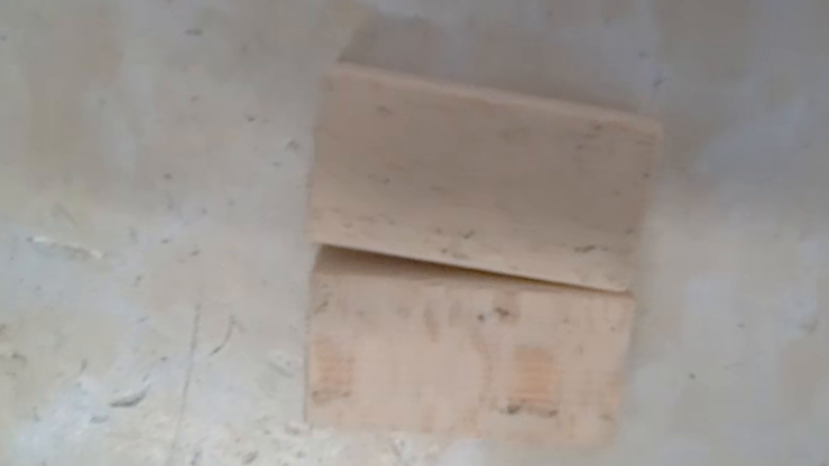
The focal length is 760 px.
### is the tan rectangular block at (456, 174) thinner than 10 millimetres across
no

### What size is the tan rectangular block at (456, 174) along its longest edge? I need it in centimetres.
5.7 centimetres

